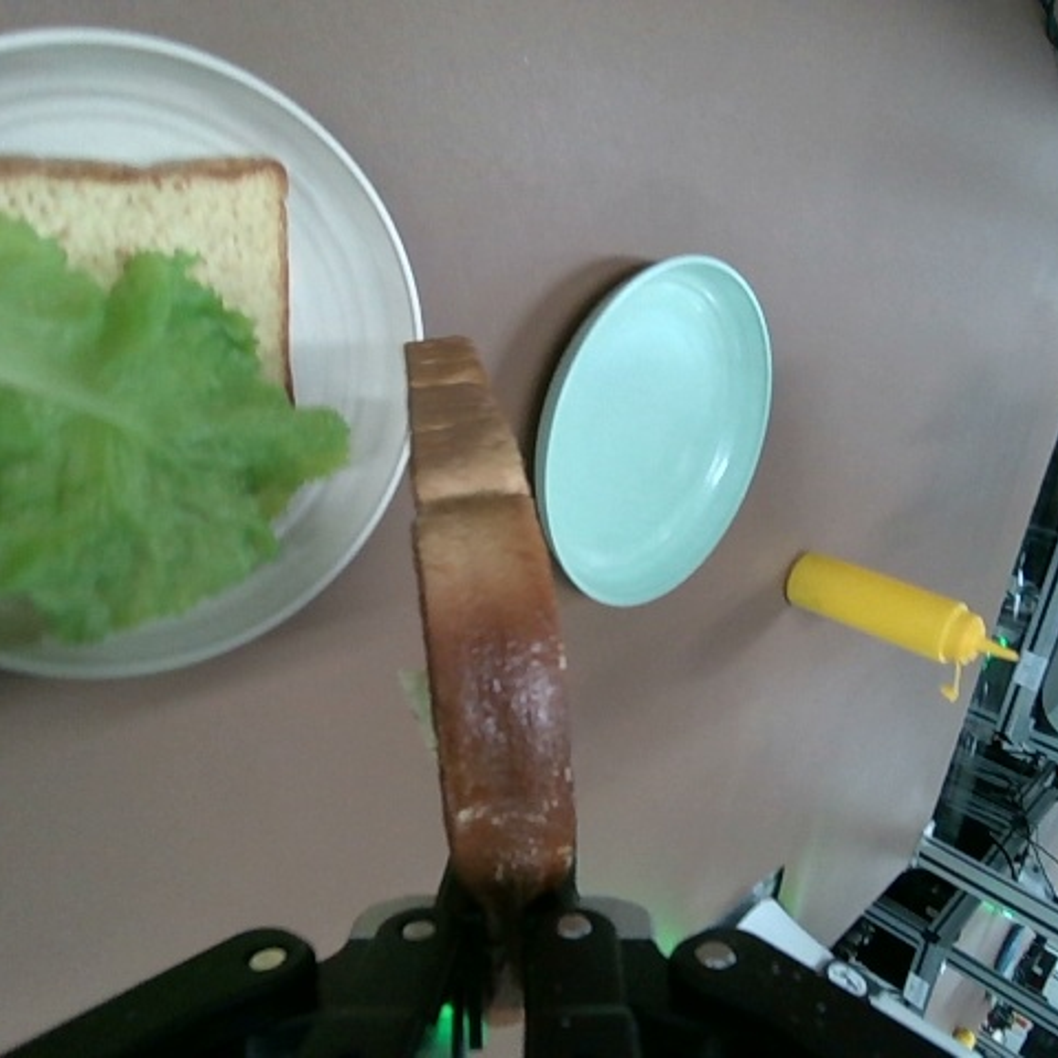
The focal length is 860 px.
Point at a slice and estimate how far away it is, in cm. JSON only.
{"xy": [492, 662], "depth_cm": 12.3}
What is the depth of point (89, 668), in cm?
28.7
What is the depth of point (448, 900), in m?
0.127
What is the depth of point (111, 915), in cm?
34.8
